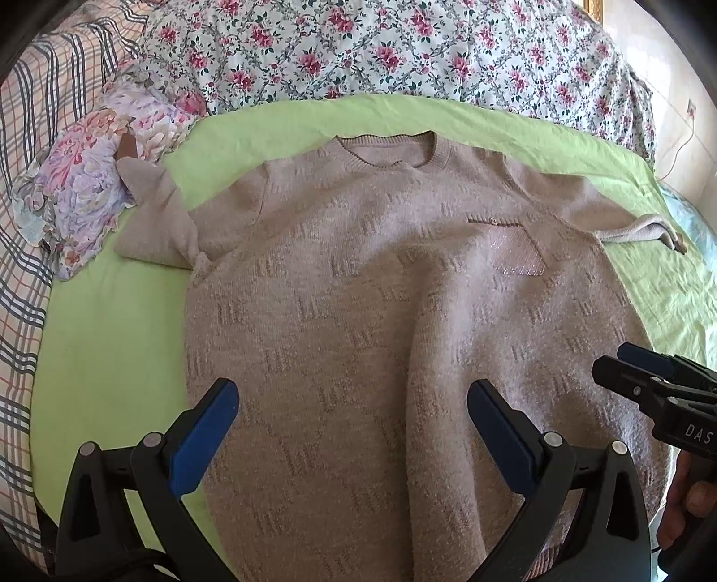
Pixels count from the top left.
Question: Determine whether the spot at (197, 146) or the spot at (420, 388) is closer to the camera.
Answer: The spot at (420, 388)

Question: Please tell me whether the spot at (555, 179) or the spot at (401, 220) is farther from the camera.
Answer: The spot at (555, 179)

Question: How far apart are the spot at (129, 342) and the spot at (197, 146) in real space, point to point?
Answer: 15.9 inches

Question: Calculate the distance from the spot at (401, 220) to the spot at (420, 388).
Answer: 7.2 inches

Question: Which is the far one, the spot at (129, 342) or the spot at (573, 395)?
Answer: The spot at (129, 342)

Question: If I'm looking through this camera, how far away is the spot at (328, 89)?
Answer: 17.9 inches

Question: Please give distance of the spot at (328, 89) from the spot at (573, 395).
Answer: 25.3 inches

